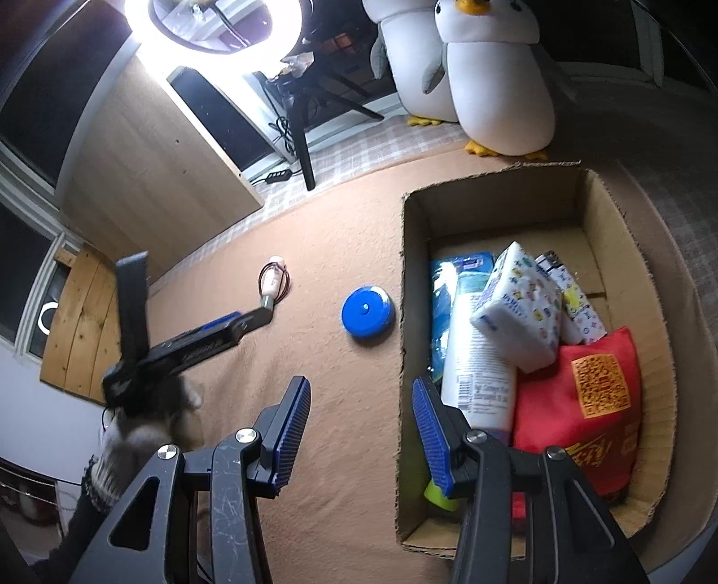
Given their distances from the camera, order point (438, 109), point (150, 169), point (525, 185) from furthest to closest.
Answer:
point (150, 169) → point (438, 109) → point (525, 185)

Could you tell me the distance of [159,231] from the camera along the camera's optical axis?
1.632 feet

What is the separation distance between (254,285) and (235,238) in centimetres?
15.2

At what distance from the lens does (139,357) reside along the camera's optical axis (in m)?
0.159

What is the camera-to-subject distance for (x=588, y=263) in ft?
0.569

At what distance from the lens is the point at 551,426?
115mm

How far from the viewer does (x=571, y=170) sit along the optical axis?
6.08 inches

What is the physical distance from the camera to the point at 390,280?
269 millimetres

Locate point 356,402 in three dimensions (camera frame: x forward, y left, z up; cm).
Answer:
(23.6, 0.4, -7.9)

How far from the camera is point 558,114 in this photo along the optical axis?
9.66 inches

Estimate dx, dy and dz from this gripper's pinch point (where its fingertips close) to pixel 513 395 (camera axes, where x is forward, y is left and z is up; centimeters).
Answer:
(1.2, -8.9, -1.3)

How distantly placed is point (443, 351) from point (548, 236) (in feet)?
0.474

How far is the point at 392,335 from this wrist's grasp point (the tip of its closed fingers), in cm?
12.0

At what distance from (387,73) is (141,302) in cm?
45.7

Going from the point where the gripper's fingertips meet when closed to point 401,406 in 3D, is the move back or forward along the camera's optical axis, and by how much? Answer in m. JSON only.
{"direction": "forward", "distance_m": 0.023}

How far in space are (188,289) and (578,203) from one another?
62.8 centimetres

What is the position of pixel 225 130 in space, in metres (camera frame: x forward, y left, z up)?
(0.439, 0.284, 0.381)

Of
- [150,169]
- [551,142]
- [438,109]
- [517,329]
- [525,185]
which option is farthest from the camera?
[150,169]

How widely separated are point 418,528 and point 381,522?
5.3 centimetres

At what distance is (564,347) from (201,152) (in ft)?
1.773

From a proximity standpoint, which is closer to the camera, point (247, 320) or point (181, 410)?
point (181, 410)

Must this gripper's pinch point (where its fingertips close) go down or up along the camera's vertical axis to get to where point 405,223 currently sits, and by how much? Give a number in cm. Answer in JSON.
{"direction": "up", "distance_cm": 10.4}

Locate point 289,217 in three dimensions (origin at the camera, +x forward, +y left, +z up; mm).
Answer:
(397, 108, 143)

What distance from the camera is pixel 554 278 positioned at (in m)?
0.174

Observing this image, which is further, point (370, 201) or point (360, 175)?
point (360, 175)

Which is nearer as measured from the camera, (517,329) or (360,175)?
(517,329)

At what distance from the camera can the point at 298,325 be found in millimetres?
301
